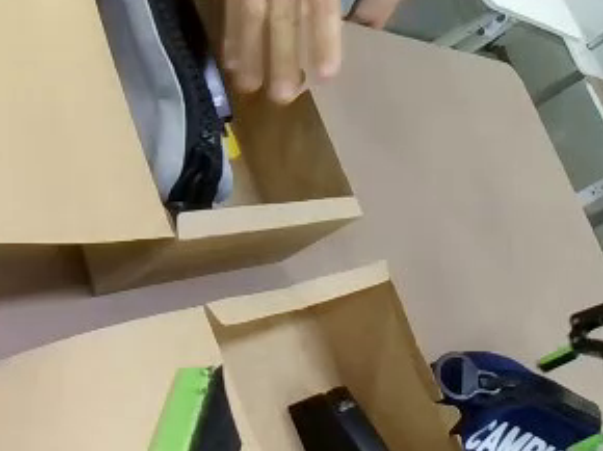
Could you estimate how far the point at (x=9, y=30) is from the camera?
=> The camera is 35.4 cm from the point at (x=9, y=30).
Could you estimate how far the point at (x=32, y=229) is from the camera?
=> The camera is 32.0 cm from the point at (x=32, y=229).
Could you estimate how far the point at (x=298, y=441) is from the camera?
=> The camera is 52.2 cm from the point at (x=298, y=441).
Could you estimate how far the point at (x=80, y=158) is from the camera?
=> The camera is 36.6 cm from the point at (x=80, y=158).
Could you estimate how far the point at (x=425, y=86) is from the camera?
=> The camera is 91.7 cm from the point at (x=425, y=86).
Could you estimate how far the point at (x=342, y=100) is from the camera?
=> The camera is 76.2 cm from the point at (x=342, y=100).
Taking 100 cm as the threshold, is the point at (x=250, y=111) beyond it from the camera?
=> no
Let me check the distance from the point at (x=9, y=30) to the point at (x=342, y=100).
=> About 45.1 cm.
